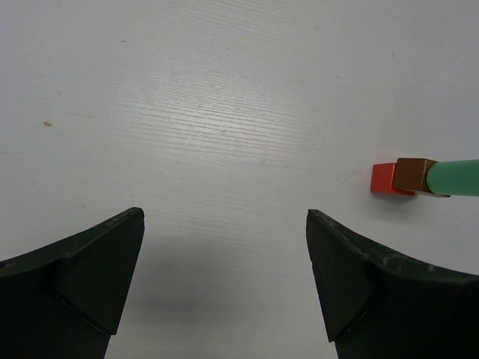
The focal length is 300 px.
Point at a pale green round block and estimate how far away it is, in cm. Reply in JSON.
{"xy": [456, 177], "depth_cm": 22.9}
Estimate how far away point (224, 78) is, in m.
0.285
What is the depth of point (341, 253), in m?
0.099
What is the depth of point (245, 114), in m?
0.289
